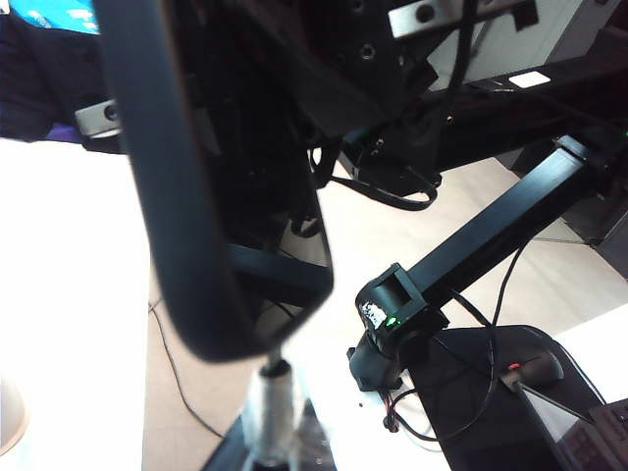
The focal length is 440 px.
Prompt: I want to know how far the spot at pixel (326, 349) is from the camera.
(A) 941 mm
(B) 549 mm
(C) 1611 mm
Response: (B)

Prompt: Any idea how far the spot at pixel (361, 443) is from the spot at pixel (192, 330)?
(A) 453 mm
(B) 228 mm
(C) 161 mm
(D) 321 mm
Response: (A)

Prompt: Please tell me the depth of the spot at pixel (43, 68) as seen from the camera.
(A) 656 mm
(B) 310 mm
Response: (A)

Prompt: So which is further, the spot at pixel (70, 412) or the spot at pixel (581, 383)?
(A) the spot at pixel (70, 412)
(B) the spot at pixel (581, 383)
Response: (B)

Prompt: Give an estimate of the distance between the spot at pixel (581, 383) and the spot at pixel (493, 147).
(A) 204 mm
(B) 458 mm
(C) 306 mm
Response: (B)

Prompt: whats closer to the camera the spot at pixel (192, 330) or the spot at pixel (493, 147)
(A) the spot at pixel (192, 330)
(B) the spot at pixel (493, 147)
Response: (A)

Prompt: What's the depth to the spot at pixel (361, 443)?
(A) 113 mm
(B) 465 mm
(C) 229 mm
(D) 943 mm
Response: (B)

